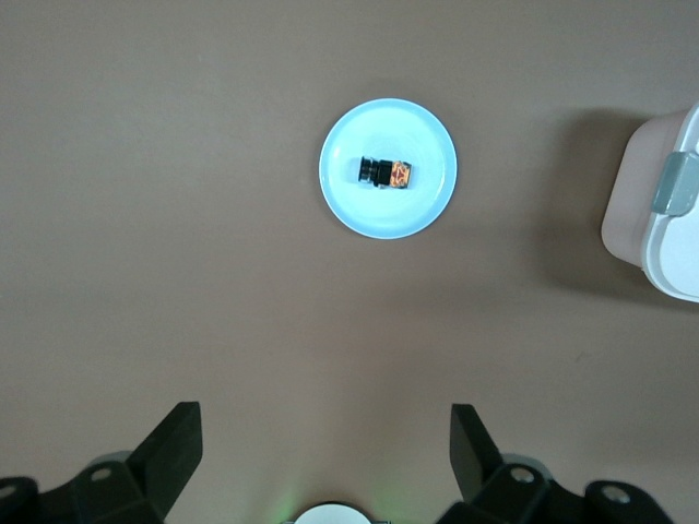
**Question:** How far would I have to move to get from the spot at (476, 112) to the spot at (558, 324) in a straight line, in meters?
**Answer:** Approx. 0.335 m.

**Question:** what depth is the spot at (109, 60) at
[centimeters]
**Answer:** Approx. 55.7 cm.

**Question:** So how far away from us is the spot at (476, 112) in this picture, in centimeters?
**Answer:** Approx. 57.1 cm.

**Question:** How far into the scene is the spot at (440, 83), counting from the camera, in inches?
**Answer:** Approx. 22.2 in.

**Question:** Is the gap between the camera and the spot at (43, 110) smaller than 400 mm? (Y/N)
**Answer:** N.

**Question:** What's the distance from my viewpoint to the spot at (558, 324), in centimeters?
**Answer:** Approx. 63.6 cm.

